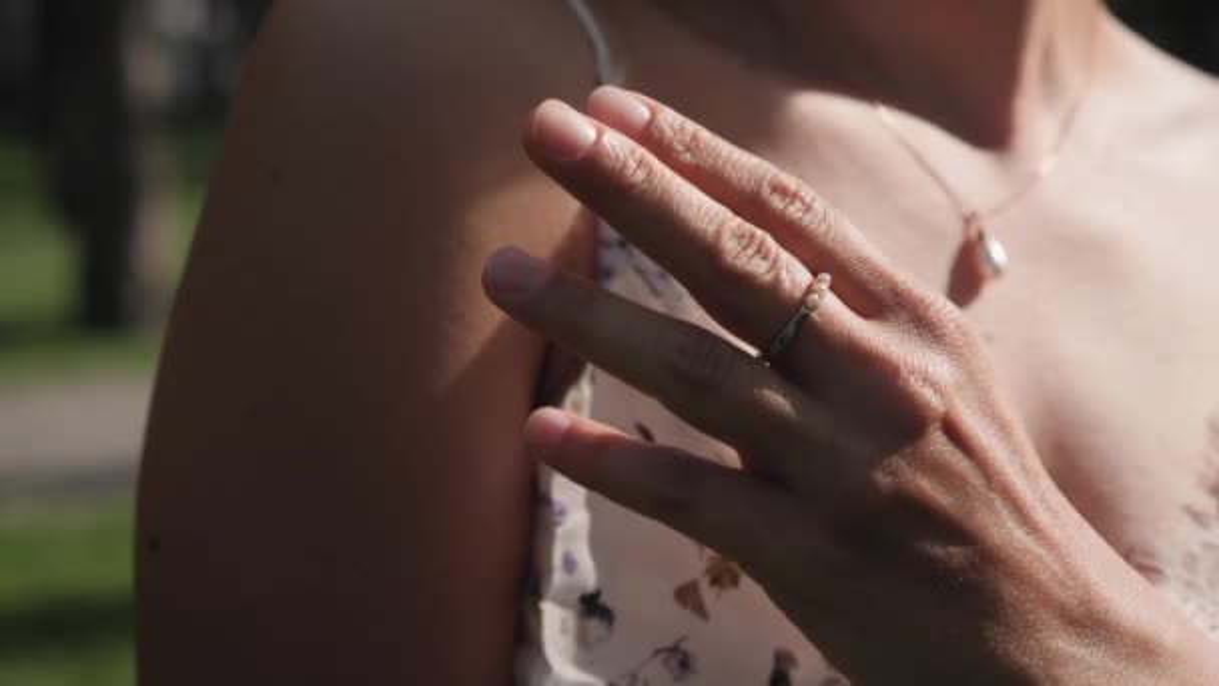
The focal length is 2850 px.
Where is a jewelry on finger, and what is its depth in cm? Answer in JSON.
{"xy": [796, 319], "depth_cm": 52.9}
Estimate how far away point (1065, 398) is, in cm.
63.7
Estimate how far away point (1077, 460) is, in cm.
63.1
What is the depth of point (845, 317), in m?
0.531
